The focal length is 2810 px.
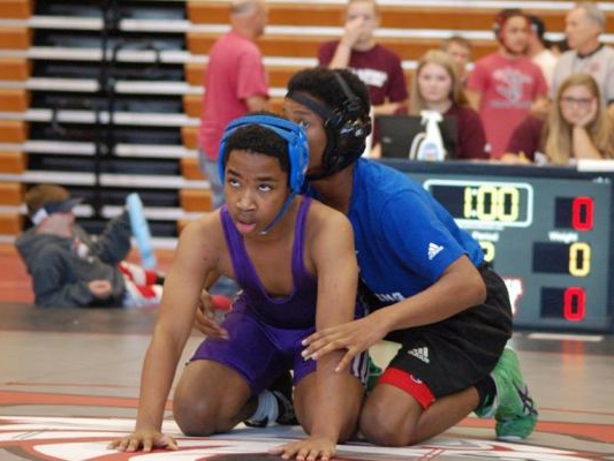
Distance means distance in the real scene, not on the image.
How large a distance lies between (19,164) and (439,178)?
11043 mm

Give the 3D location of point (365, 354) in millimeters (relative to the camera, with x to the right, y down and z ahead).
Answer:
(170, 358, 8111)

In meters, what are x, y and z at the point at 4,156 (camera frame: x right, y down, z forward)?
(-2.81, -0.69, 26.07)

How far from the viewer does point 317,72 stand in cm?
816

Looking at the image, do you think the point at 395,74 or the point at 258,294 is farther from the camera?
the point at 395,74

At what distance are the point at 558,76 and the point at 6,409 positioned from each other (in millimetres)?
10441

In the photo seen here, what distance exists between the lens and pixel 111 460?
23.0 ft

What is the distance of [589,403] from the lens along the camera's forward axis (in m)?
10.6

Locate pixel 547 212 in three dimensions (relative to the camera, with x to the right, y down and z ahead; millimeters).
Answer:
(1328, -99, 15483)

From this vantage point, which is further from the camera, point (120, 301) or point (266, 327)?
point (120, 301)

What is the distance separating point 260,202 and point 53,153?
61.8 feet

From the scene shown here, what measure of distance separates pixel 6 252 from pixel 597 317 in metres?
10.7

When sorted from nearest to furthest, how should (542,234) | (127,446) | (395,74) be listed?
1. (127,446)
2. (542,234)
3. (395,74)

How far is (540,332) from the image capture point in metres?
15.6

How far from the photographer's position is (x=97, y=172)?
25.7m

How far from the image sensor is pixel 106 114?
25822mm

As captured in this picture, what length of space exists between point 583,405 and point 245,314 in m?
2.36

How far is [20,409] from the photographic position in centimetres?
902

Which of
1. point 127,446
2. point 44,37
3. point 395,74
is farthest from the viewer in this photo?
point 44,37

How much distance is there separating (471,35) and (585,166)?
382 inches

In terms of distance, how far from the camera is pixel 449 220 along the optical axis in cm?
857

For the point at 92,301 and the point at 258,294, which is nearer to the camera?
the point at 258,294

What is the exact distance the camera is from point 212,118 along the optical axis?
750 inches
